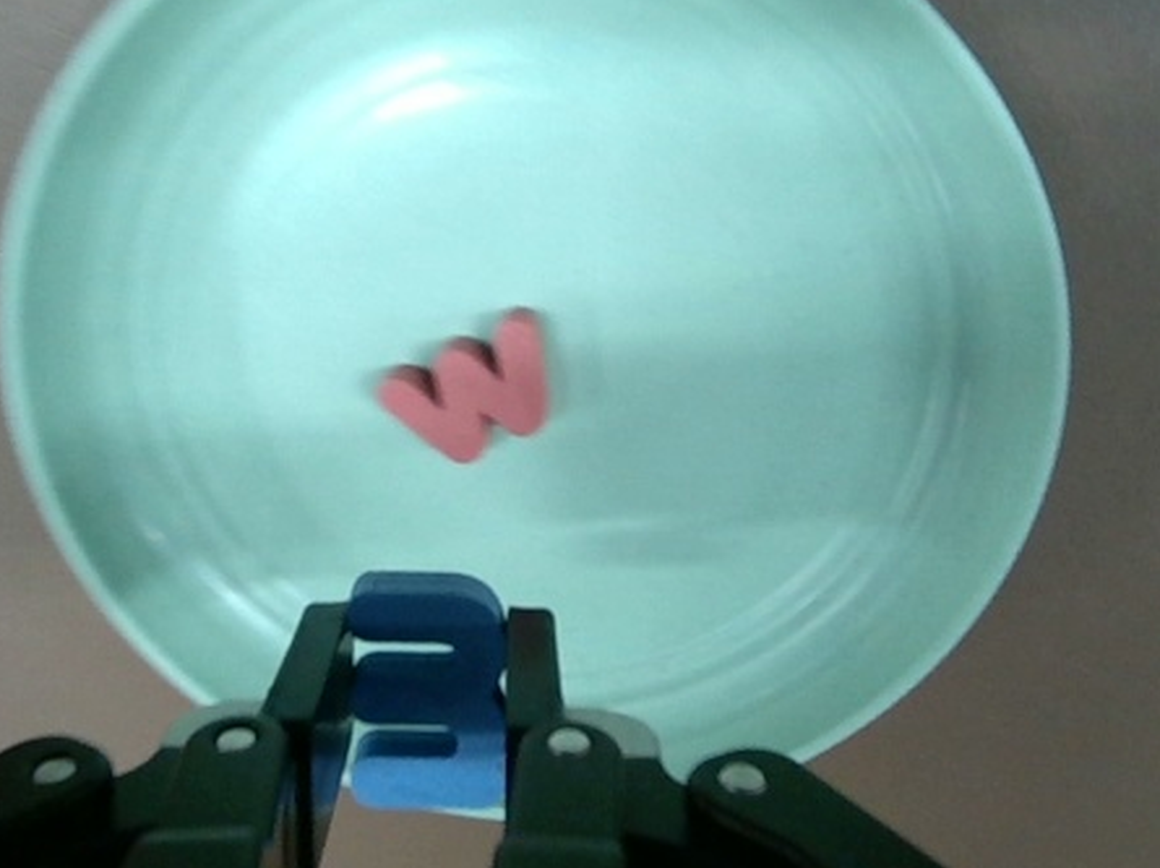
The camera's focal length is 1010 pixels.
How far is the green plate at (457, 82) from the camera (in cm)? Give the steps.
Real size ≈ 19.4 cm
Opposite edges: (9, 210), (1063, 367)
Apparent size = √((1063 - 9)² + (367 - 210)²) = 1066 px
Distance from the camera = focal length × real size / apparent size = 1010 × 19.4 / 1066 = 18.4 cm
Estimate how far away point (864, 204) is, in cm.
19.0
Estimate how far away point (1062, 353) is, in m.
0.18
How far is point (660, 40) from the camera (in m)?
0.19
